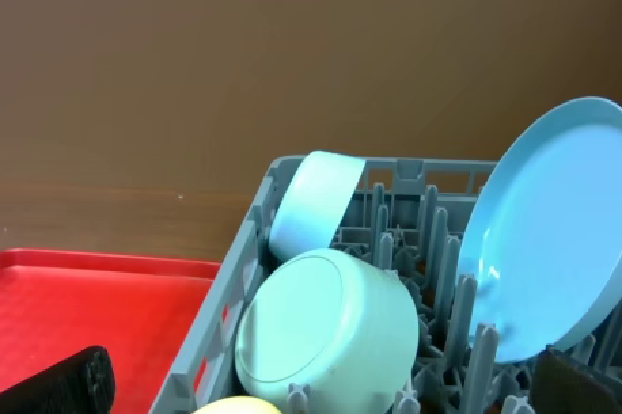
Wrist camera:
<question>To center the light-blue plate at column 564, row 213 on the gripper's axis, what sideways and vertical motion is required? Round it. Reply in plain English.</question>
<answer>Shift 16 centimetres right and 6 centimetres down.</answer>
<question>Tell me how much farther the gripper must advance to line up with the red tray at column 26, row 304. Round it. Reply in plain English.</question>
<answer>Around 26 centimetres forward.</answer>
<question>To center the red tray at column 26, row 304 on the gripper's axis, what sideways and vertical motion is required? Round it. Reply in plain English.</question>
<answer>Move 28 centimetres left and 18 centimetres down.</answer>
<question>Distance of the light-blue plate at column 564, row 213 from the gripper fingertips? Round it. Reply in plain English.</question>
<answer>26 centimetres in a straight line.</answer>
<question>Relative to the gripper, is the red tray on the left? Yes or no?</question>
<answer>yes</answer>
